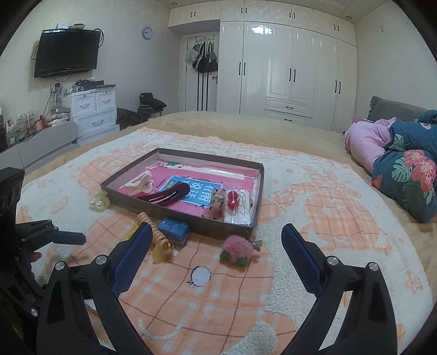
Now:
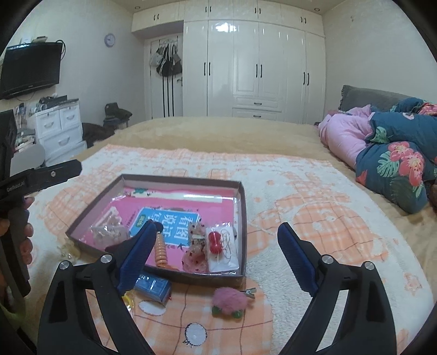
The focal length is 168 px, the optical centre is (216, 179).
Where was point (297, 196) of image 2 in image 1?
[312, 184]
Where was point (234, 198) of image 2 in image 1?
[255, 178]
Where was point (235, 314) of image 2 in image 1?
[240, 262]
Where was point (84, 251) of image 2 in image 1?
[113, 202]
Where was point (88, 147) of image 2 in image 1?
[121, 130]
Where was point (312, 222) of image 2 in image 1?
[322, 206]
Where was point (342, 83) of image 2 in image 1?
[371, 94]
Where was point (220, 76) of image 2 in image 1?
[254, 77]
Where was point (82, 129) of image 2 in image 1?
[116, 114]
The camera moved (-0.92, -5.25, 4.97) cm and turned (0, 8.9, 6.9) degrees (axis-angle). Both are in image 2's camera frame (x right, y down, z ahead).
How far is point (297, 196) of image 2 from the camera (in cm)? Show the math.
Match in image 1: (312, 184)
Lens distortion: too large to triangulate
Estimated depth: about 37.1 cm
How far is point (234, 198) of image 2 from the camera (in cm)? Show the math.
Match in image 1: (255, 178)
Lens distortion: small
With the camera's turn undone = (255, 178) rotated by (0, -8.9, -6.9) degrees = (228, 175)
Shift in y = 175 - 198 = -23 px
Pixels from centre = 175 - 179 = -4 px
Depth = (focal length * move down - pixels from centre * move ahead) / shift = (168 * (-5.25) - (-4) * 4.97) / (-23) = (-882 - (-19.88)) / (-23) = -862.12 / (-23) = 37.5 cm
